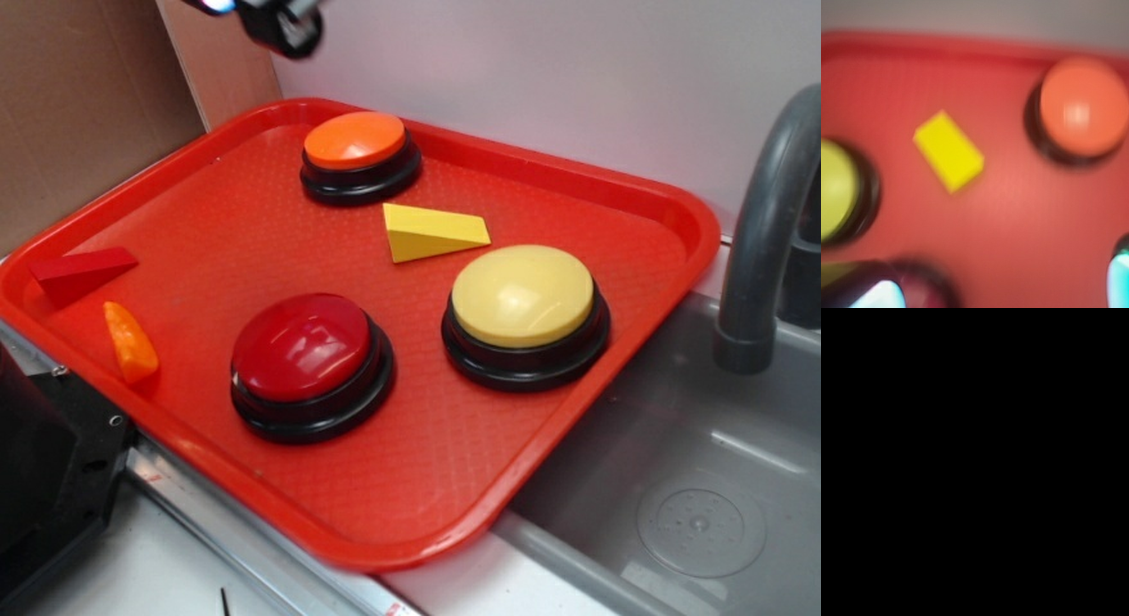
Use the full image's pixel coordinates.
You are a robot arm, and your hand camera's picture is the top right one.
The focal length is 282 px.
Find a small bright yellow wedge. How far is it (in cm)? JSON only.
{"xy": [948, 150], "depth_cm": 22.5}
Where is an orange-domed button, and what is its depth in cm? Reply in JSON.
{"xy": [1085, 105], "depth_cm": 21.3}
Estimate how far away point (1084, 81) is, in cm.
21.7
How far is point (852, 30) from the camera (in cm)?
23.7
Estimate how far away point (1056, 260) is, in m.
0.23
